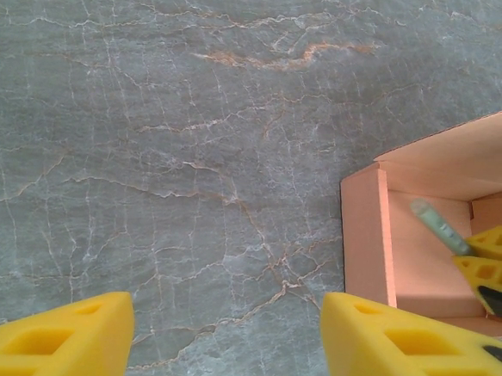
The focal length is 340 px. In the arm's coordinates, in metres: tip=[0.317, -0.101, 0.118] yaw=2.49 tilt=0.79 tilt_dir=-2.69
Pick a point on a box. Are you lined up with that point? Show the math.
Box: at (366, 235)
Where the gripper would land if it went straight down: (149, 287)
Gap right in the image ≈ 0.137 m
Gap up in the image ≈ 0.030 m
Image right, in the arm's axes = (cos(yaw), sin(yaw)) = (cos(2.49), sin(2.49)) = (-0.795, 0.606)
Image up, in the arm's axes = (-sin(yaw), cos(yaw)) = (-0.606, -0.795)
Move = gap right × image right + gap up × image up = 0.137 × (-0.795, 0.606) + 0.030 × (-0.606, -0.795) = (-0.127, 0.059) m
Goal = tip + move = (0.317, -0.101) + (-0.127, 0.059) = (0.190, -0.042) m
Length of the move = √((-0.127)² + 0.059²) = 0.140 m
Lined up (within 0.02 m)? 0.140 ≥ 0.02, so no
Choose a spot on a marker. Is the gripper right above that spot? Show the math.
Marker: at (439, 227)
Where the gripper would land if it went straight down: (149, 287)
Gap right in the image ≈ 0.180 m
Gap up in the image ≈ 0.034 m
Image right, in the arm's axes = (cos(yaw), sin(yaw)) = (cos(2.49), sin(2.49)) = (-0.795, 0.606)
Image up, in the arm's axes = (-sin(yaw), cos(yaw)) = (-0.606, -0.795)
Move = gap right × image right + gap up × image up = 0.180 × (-0.795, 0.606) + 0.034 × (-0.606, -0.795) = (-0.164, 0.082) m
Goal = tip + move = (0.317, -0.101) + (-0.164, 0.082) = (0.153, -0.019) m
Length of the move = √((-0.164)² + 0.082²) = 0.183 m
Lined up (within 0.02 m)? 0.183 ≥ 0.02, so no
